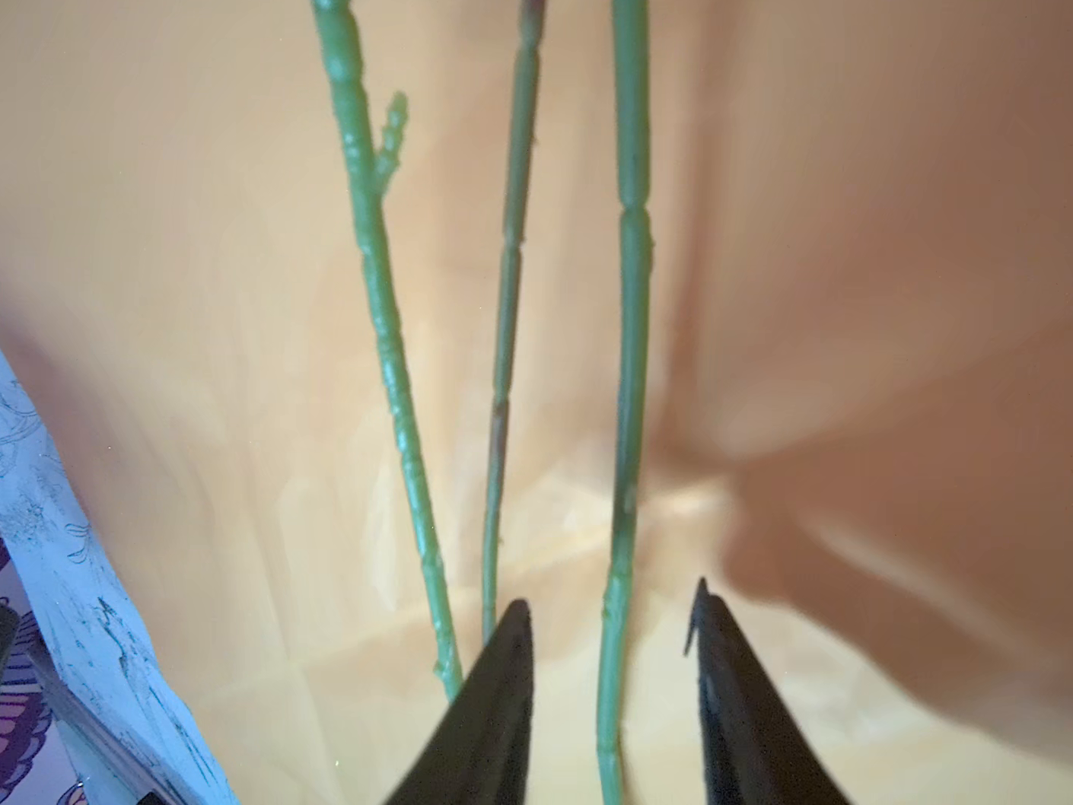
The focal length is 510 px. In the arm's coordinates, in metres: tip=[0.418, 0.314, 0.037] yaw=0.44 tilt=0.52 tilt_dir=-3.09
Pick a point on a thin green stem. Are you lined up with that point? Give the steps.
Thin green stem: at (516, 213)
Where the gripper would land: (652, 557)
Error right in the picture ≈ -0.031 m
Error up in the picture ≈ 0.069 m
Picture right, in the arm's axes = (cos(yaw), sin(yaw)) = (cos(0.44), sin(0.44)) = (0.905, 0.426)
Picture up, in the arm's axes = (-sin(yaw), cos(yaw)) = (-0.426, 0.905)
Move = error right × picture right + error up × picture up = -0.031 × (0.905, 0.426) + 0.069 × (-0.426, 0.905) = (-0.057, 0.049) m
Goal = tip + move = (0.418, 0.314) + (-0.057, 0.049) = (0.361, 0.363) m
Length of the move = √((-0.057)² + 0.049²) = 0.075 m
Lined up (within 0.02 m)? 0.075 ≥ 0.02, so no
